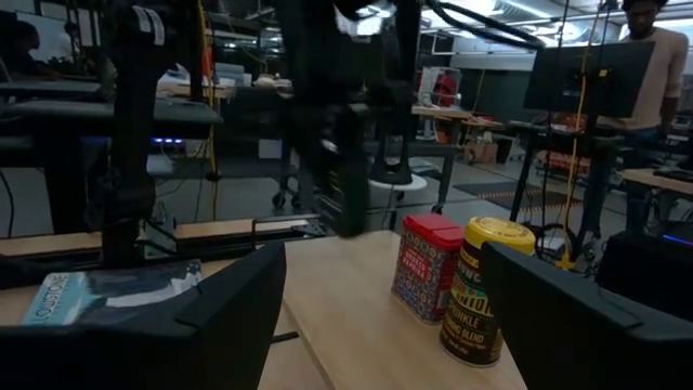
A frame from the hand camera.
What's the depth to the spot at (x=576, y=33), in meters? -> Approximately 4.515 m
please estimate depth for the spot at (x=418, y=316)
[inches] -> Approximately 12.7 in
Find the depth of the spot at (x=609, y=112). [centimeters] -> Approximately 195.4 cm
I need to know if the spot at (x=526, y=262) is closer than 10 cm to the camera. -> Yes
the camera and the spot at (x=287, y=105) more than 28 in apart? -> No
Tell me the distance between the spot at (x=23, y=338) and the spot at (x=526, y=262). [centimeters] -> Approximately 9.3 cm
